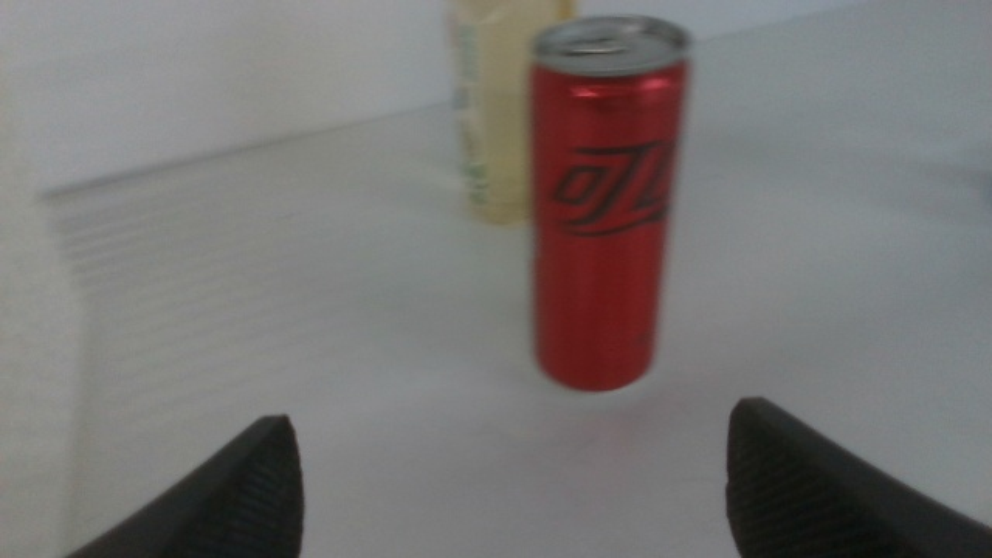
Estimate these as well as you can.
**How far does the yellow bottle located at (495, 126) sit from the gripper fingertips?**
293 millimeters.

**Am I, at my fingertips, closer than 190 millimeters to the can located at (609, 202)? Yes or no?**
Yes.

